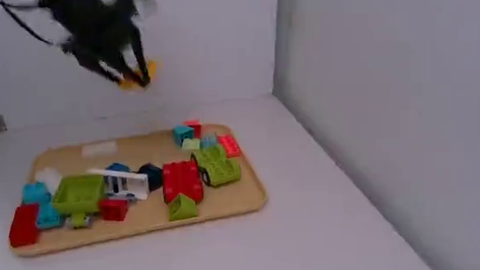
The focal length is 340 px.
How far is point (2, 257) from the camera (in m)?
0.462
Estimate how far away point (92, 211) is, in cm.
49.7
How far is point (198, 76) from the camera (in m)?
0.792
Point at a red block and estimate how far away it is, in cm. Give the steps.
Position in the image: (23, 225)
Opposite edges: (11, 226), (37, 225)
Size in pixels = √((37 − 11)² + (226 − 225)²) = 26 px
Physical size ≈ 3.5 cm
Depth = focal length × physical size / size in pixels = 340 × 3.5 / 26 = 45.8 cm
